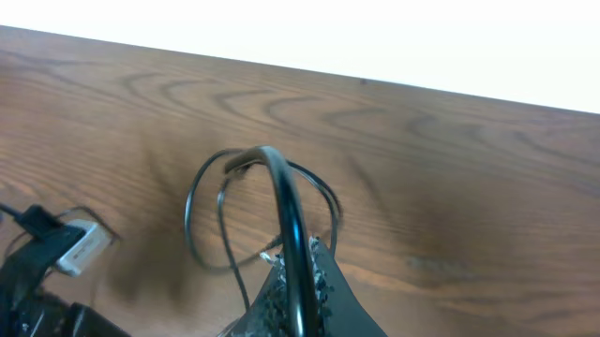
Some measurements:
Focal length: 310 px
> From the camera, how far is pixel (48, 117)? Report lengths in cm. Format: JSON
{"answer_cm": 54.4}
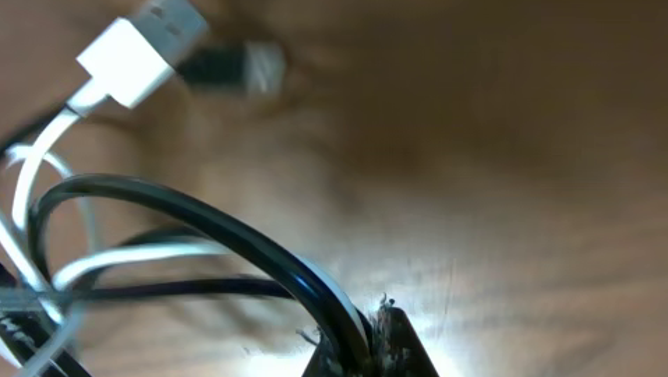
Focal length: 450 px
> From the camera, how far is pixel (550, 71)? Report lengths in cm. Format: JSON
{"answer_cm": 14.1}
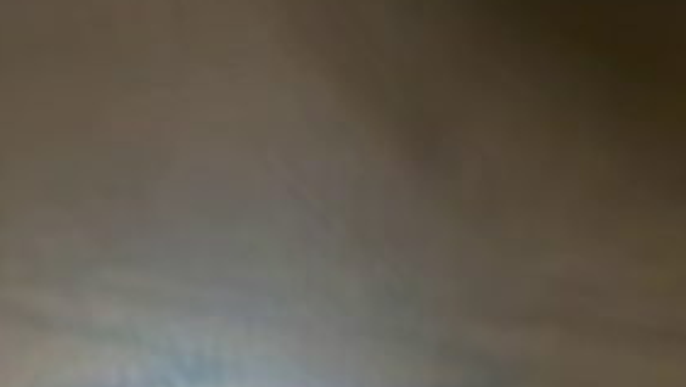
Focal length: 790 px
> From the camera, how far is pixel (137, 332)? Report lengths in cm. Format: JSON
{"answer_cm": 24.5}
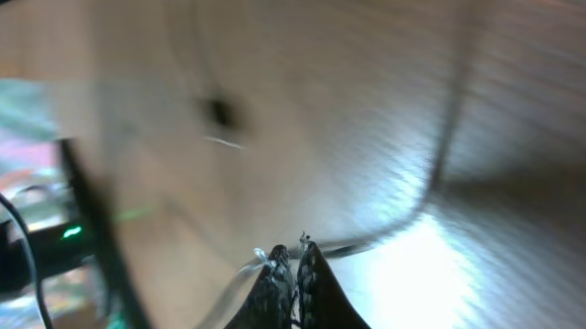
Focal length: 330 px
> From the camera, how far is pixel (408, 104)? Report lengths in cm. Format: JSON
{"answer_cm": 11.3}
